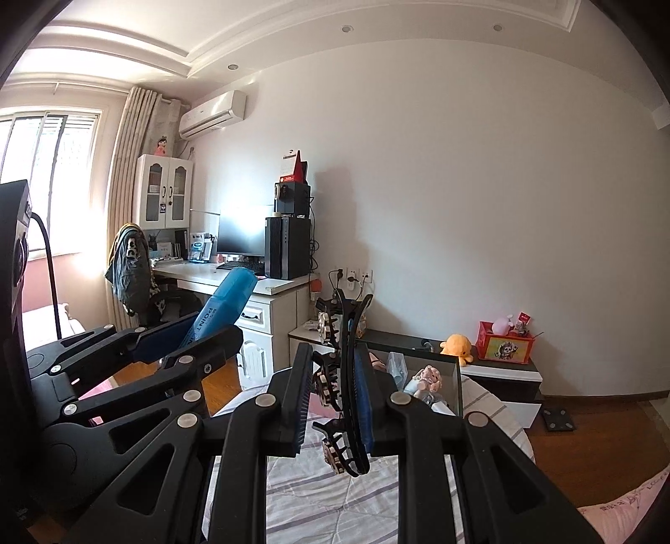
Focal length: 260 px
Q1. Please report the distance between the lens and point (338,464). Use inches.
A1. 3.4

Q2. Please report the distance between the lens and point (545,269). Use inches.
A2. 45.6

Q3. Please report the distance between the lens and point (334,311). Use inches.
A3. 5.1

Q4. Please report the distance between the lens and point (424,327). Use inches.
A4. 59.9

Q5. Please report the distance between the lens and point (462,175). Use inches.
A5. 50.9

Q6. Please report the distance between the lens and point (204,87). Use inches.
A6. 72.1

